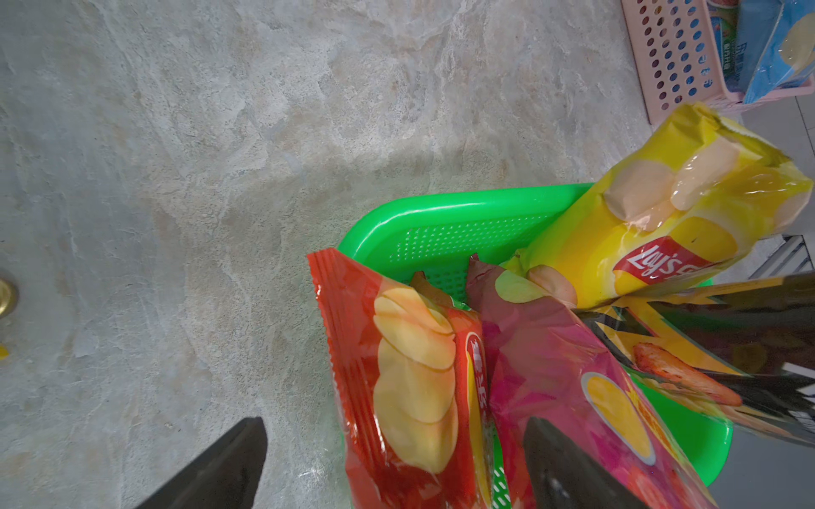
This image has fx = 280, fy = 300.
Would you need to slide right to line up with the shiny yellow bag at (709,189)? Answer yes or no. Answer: yes
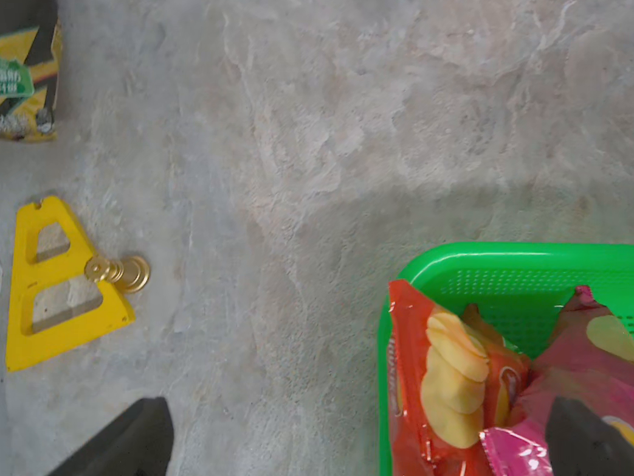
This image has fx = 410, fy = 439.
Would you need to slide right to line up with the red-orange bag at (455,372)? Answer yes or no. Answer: yes
